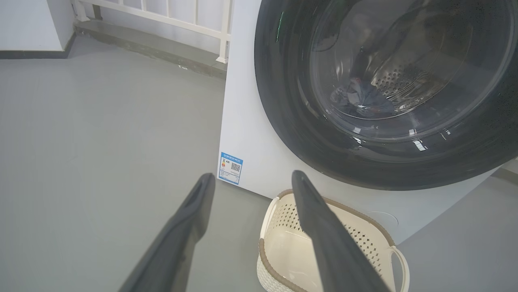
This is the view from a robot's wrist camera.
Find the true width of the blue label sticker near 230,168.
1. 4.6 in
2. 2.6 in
2
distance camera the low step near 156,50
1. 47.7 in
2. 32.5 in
1
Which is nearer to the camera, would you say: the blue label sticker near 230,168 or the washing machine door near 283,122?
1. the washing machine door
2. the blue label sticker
1
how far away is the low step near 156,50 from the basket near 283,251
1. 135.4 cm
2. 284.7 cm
1
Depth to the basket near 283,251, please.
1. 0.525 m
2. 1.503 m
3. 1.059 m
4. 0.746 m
1
